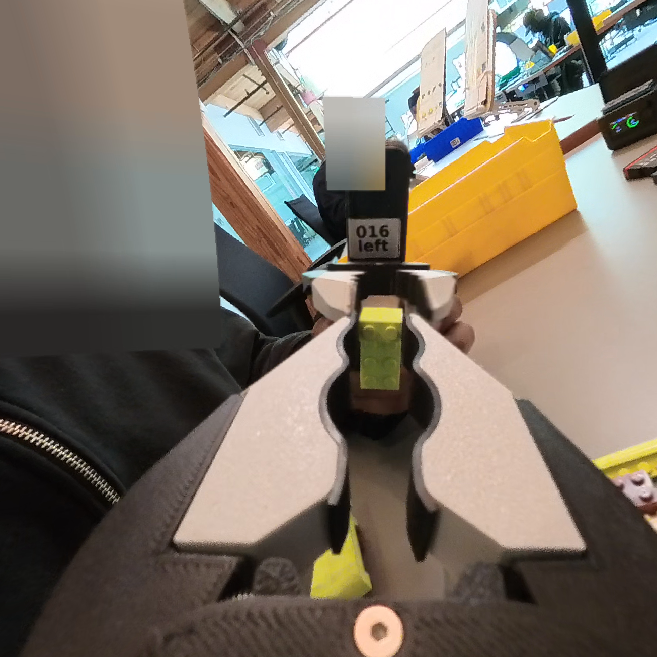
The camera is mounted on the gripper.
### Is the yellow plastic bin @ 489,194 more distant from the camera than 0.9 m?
no

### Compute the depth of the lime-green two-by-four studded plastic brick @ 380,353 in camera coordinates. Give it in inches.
5.5 in

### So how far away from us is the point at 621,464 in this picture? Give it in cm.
15.8 cm

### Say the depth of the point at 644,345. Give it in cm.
21.4 cm

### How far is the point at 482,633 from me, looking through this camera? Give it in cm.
4.5 cm

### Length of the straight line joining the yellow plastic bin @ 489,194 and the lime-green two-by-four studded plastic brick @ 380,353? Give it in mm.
377 mm

